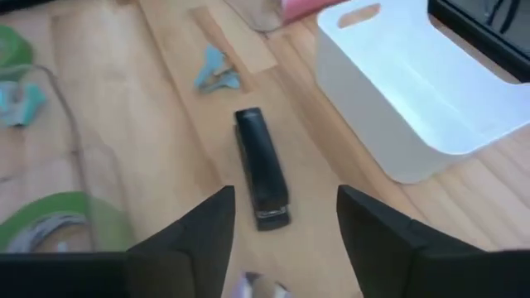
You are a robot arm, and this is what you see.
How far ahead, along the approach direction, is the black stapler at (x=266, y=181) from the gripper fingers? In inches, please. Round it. Still 4 inches.
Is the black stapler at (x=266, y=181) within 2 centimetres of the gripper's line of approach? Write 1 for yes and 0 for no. 0
